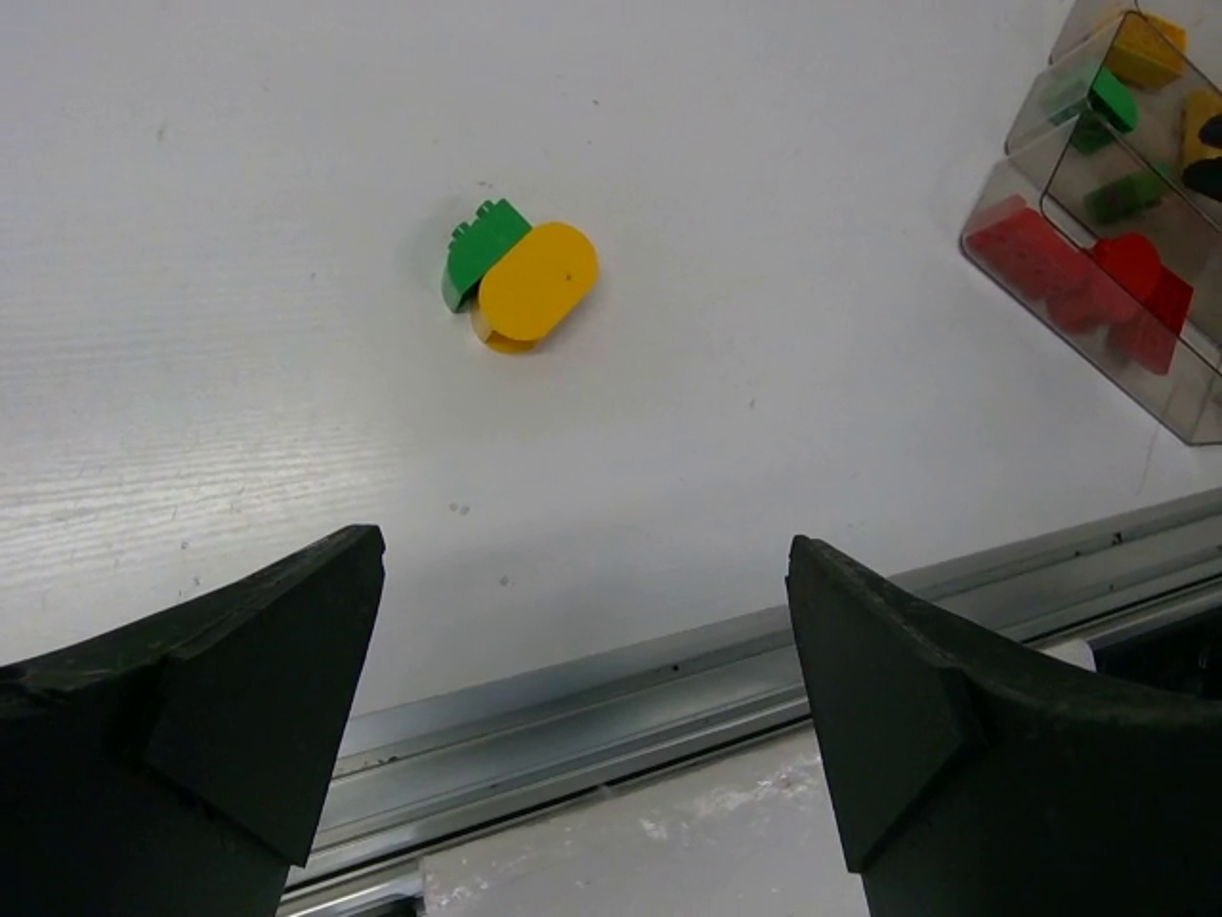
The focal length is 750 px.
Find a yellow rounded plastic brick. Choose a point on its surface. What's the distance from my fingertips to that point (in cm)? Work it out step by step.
Where the fingertips would meet: at (580, 549), depth ≈ 14.9 cm
Yellow rounded plastic brick: at (545, 276), depth ≈ 34.3 cm
Ahead = object depth - fingertip depth = 34.3 - 14.9 = 19.4 cm
Right of the fingertips ≈ -2.4 cm
Down from the fingertips ≈ -10.3 cm
Straight-line distance = √(ahead² + right² + down²) = √(19.4² + (-2.4)² + (-10.3)²) = 22.1 cm
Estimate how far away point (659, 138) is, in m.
0.400
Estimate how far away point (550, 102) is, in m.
0.383
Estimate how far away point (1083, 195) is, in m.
0.484
